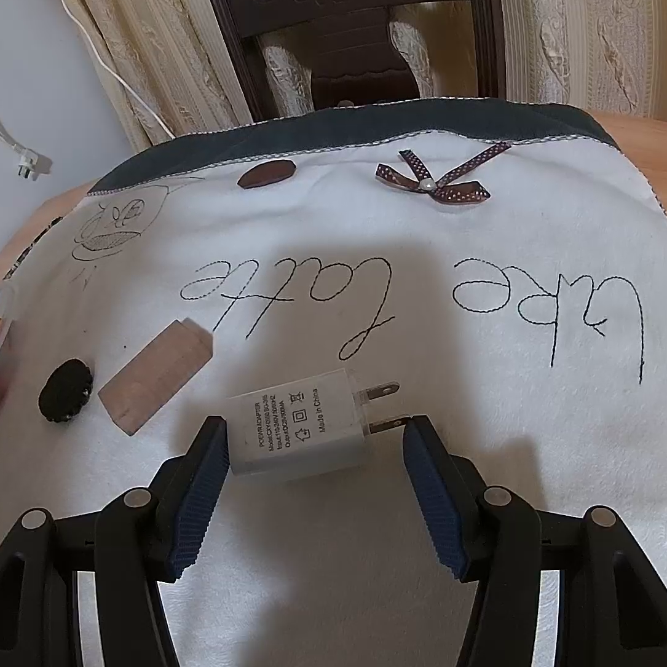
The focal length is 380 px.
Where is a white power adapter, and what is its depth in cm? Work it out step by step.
Pixel: (309, 426)
Endpoints: (304, 378), (325, 471)
Size in the image = √((325 − 304)² + (471 − 378)²) = 95 px
Real size ≈ 3.0 cm
Distance = focal length × real size / size in the image = 380 × 3.0 / 95 = 12.0 cm
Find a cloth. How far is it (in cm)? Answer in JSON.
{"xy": [548, 321], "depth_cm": 13.9}
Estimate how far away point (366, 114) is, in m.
0.316
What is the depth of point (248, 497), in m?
0.129
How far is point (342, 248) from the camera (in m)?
0.203
